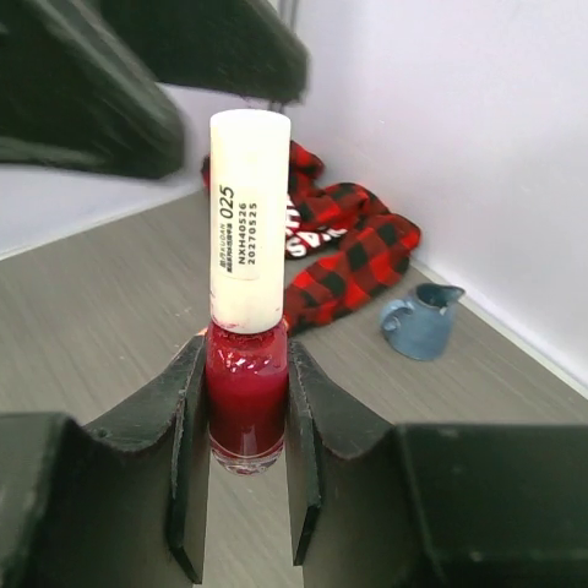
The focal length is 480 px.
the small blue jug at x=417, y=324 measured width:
93mm
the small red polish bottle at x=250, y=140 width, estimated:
15mm
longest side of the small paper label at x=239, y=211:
18mm
